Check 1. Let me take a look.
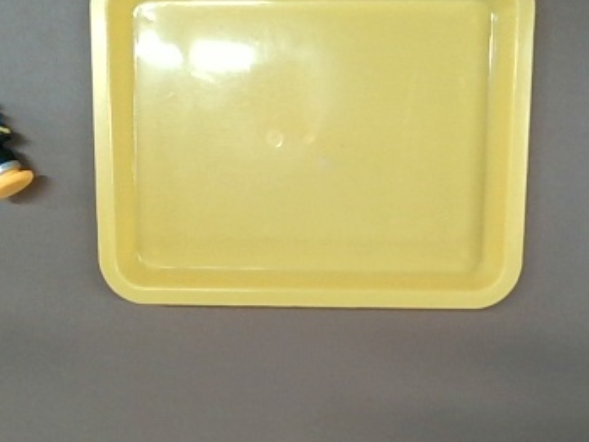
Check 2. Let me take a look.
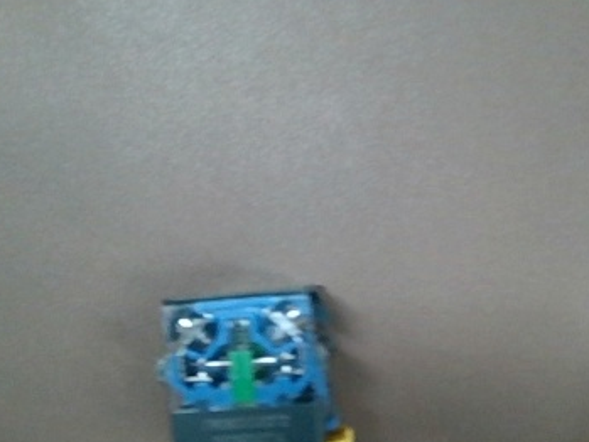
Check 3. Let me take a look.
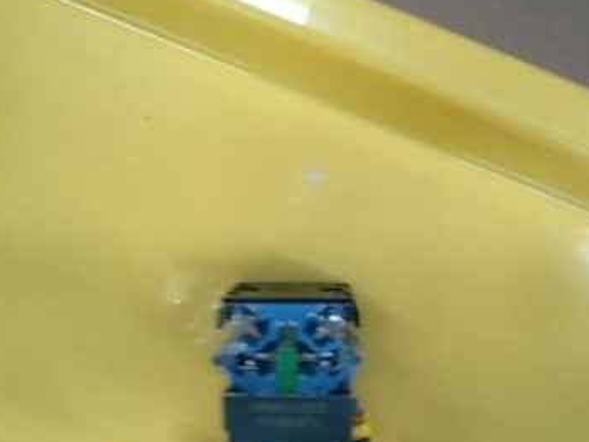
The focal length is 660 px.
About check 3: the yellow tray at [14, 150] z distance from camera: 0.189 m
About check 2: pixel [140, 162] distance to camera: 0.172 m
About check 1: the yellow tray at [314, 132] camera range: 0.531 m
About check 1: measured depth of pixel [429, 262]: 0.536 m
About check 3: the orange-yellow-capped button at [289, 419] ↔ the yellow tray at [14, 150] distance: 0.109 m
